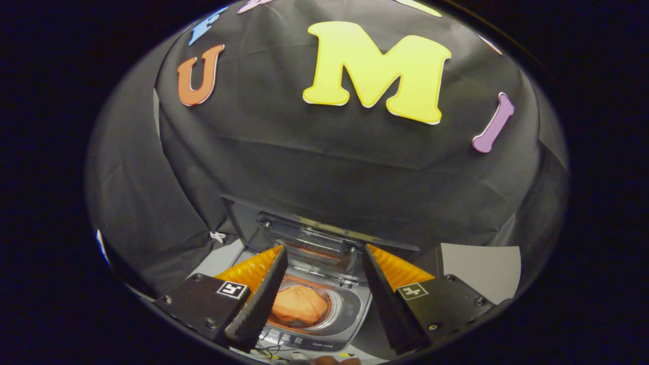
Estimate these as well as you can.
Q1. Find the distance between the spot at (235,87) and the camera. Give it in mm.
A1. 353 millimetres

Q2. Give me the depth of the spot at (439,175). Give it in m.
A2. 0.463 metres

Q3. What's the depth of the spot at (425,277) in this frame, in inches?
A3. 3.1 inches

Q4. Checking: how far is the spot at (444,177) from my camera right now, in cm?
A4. 46.2 centimetres

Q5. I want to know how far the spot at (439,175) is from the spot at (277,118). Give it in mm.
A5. 559 millimetres

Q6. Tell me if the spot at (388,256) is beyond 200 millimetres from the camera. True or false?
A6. false

